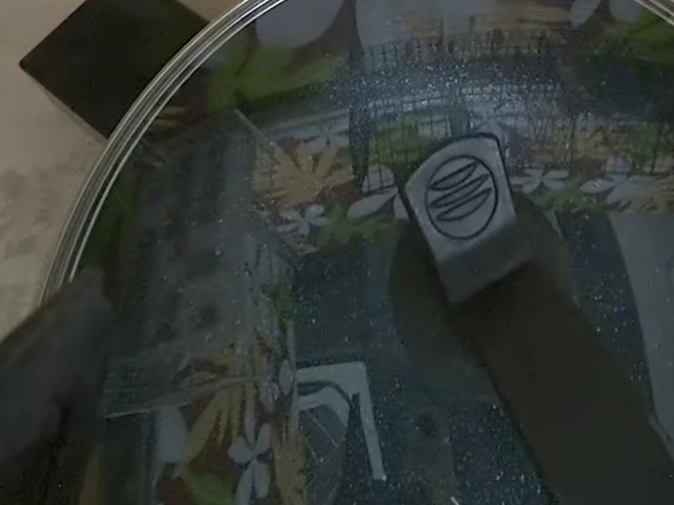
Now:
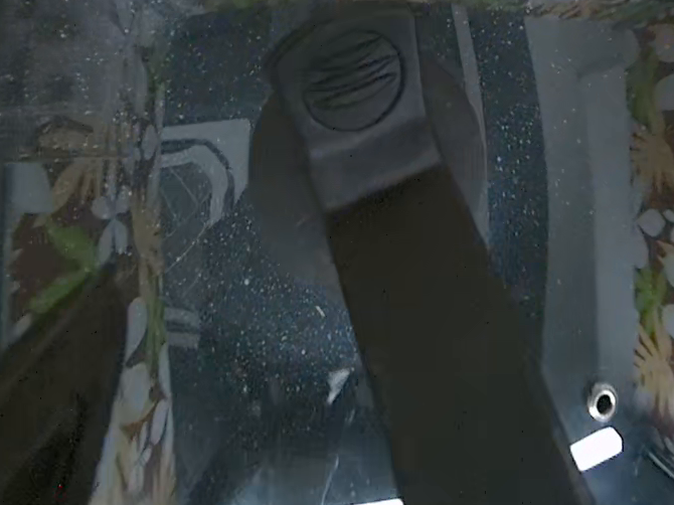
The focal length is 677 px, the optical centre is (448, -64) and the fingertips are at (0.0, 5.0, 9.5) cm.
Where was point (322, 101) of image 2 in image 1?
[440, 215]
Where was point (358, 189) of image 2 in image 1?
[477, 284]
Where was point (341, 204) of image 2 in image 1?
[465, 296]
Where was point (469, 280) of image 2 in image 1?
[571, 336]
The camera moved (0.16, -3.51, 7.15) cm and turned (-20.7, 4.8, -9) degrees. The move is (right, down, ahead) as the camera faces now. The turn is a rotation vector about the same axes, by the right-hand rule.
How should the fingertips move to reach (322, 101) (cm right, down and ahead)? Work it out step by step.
Same point in image 1: (440, 215)
Lens distortion: small, but non-square pixels can throw off triangulation
Depth by eye ≈ 15.2 cm
Right of the camera ≈ -2.8 cm
Down from the camera ≈ 3.5 cm
From the fingertips = (right, down, depth) − fingertips = (-2.8, 3.5, 15.2) − (0.0, 5.0, 9.5) = (-2.8, -1.5, 5.7) cm
Between the fingers? no
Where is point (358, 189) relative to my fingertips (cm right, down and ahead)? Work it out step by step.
Same point in image 1: (477, 284)
Lens distortion: small
Corrected for the turn = (477, 284) rotated by (20.7, -4.8, 9) degrees = (389, 10)
Shift in y = 10 − 189 = -179 px
Pixels from centre = 10 − (-64) = 74 px
Depth = (focal length × move down − pixels from centre × move ahead) ÷ shift = (677 × (-3.51) − 74 × 7.15) ÷ (-179) = (-2376.27 − 529.1) ÷ (-179) = -2905.37 ÷ (-179) = 16.2 cm
Right of the camera ≈ -2.2 cm
Down from the camera ≈ 5.7 cm
From the fingertips = (right, down, depth) − fingertips = (-2.2, 5.7, 16.2) − (0.0, 5.0, 9.5) = (-2.2, 0.7, 6.7) cm
Between the fingers? no
